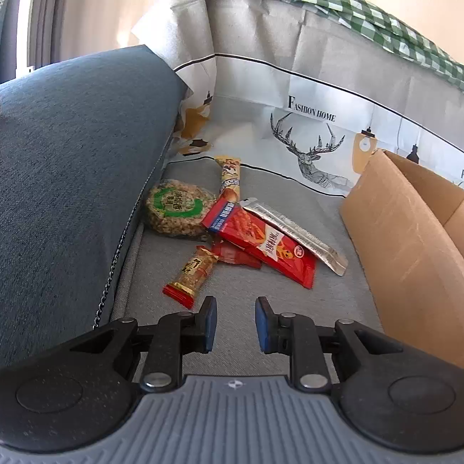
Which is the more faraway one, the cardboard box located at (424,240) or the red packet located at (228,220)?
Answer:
red packet
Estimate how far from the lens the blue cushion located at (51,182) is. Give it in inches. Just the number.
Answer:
4.4
